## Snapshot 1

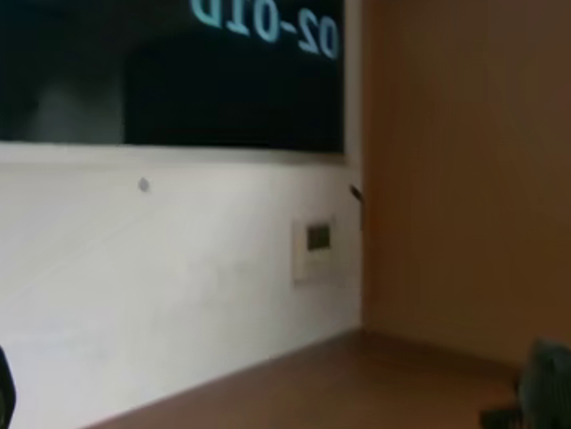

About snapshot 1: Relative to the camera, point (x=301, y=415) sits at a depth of 30.0 inches.
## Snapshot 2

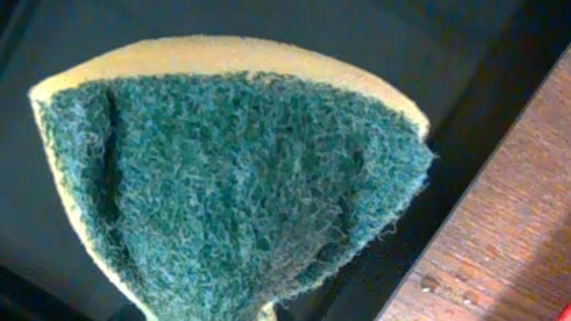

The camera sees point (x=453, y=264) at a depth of 9.3 inches.
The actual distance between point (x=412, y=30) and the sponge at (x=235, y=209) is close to 6.6 inches.
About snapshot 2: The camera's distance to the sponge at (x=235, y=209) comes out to 2.7 inches.
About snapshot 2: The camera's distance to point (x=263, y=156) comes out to 2.7 inches.
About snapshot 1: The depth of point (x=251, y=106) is 36.3 inches.
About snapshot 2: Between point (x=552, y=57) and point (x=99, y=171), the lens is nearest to point (x=99, y=171).
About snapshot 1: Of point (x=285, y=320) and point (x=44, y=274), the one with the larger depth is point (x=285, y=320).
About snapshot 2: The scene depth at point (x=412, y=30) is 8.6 inches.
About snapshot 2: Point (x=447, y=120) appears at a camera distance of 8.8 inches.
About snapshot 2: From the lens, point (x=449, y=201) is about 7.5 inches away.
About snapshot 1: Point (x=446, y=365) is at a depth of 37.8 inches.
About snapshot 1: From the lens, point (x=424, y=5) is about 40.9 inches away.
